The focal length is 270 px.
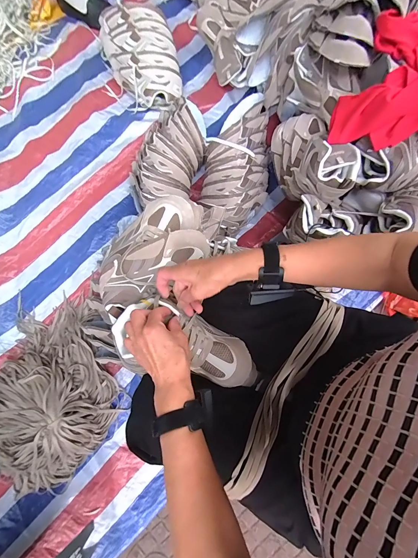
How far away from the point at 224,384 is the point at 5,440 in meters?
0.576

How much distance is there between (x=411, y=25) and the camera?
0.538 m

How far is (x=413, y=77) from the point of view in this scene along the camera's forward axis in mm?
529

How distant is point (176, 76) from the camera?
843 millimetres

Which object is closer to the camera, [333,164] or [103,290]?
[103,290]

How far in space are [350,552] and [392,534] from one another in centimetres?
3.5

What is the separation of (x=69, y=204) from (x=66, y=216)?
4.0 cm

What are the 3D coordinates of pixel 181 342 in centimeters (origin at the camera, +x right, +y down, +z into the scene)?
(-3.8, 9.1, 38.6)

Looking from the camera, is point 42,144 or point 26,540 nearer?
point 26,540

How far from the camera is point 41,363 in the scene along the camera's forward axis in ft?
2.311

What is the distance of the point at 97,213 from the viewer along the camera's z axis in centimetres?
87.5

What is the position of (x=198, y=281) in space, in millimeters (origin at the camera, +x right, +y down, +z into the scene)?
(-15, 4, 393)

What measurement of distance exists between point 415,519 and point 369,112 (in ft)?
2.178

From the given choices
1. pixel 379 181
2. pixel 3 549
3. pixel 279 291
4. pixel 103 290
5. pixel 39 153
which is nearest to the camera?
pixel 279 291

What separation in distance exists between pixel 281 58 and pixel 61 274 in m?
0.852

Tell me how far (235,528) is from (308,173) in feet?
2.127

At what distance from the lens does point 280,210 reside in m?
0.884

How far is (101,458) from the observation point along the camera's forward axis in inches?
28.71

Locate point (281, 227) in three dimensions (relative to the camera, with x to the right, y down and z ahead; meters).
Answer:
(0.221, -0.156, 0.840)

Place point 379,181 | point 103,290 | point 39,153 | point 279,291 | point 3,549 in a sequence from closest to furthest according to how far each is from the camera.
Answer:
point 279,291, point 103,290, point 379,181, point 3,549, point 39,153

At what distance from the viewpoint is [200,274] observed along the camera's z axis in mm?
391

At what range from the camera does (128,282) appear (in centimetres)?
50.1

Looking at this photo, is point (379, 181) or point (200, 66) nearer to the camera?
point (379, 181)
